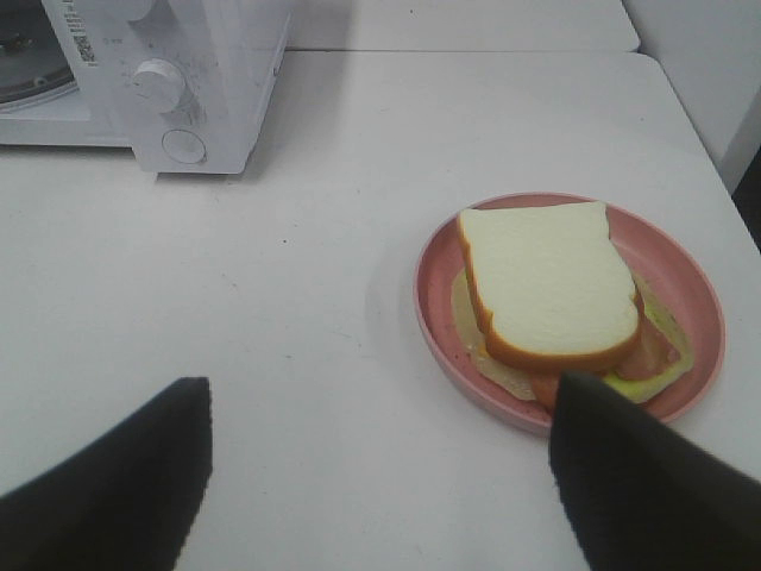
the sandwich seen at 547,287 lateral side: Right.
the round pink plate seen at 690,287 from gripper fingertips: 14.9 in.
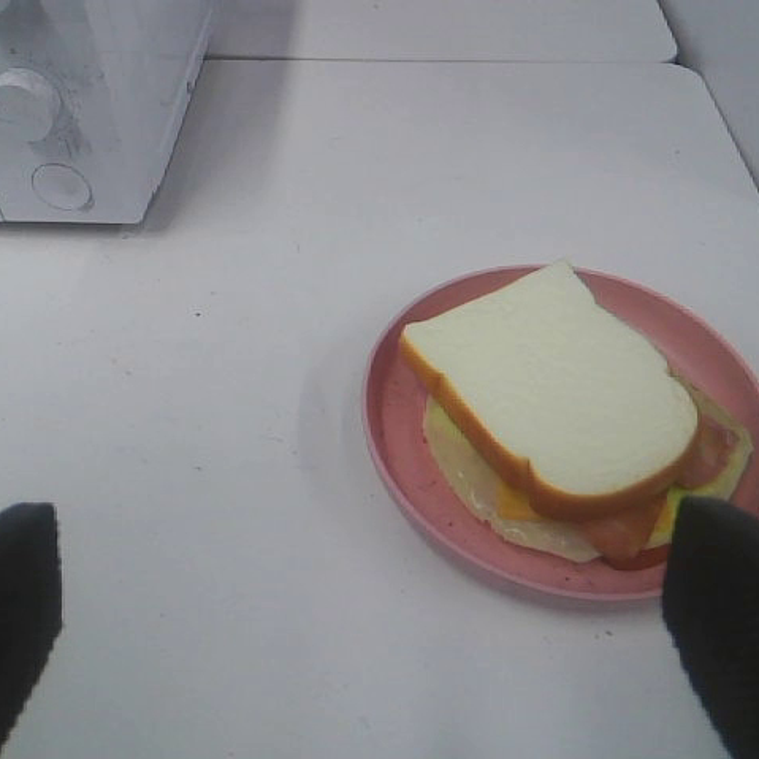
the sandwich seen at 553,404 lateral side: Right.
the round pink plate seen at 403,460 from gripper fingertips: 11.6 in.
